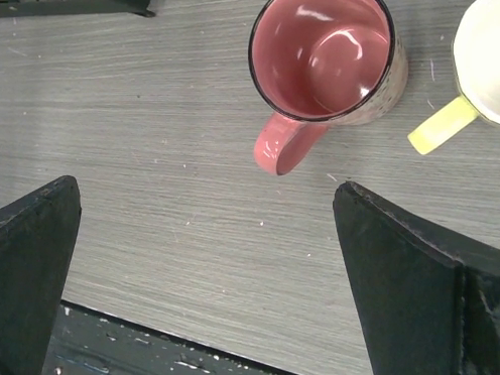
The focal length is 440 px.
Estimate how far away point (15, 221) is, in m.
0.102
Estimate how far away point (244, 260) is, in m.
0.404
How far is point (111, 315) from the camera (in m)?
0.478
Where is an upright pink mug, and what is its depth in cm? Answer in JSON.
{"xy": [322, 47], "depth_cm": 36.1}
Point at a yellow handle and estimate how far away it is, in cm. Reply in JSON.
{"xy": [444, 125], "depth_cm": 23.9}
